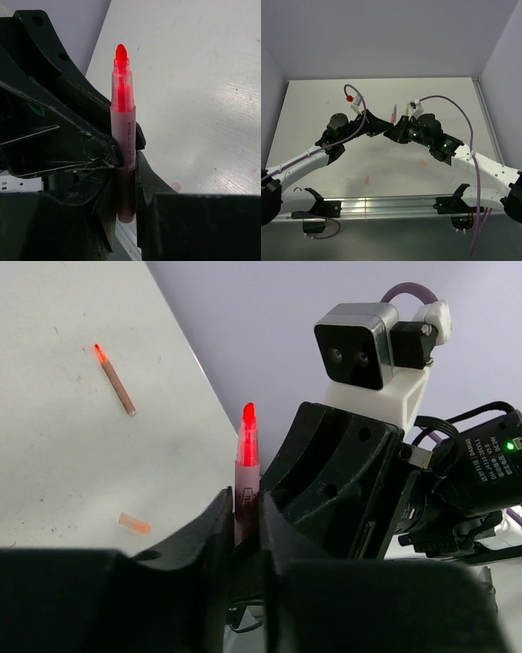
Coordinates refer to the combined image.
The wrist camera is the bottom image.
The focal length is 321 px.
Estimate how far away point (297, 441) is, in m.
0.180
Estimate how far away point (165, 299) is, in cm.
68.3
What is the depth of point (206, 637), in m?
0.078
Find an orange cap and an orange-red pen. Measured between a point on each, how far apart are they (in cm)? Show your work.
Orange cap: pixel (134, 523), depth: about 40.1 cm
Orange-red pen: pixel (114, 382), depth: about 44.1 cm
Difference in the image plane: about 19.3 cm
Depth difference = 44.1 - 40.1 = 4.0 cm
Total distance = sqrt(difference in the image plane^2 + depth difference^2) = sqrt(19.3^2 + 4.0^2) = 19.7 cm
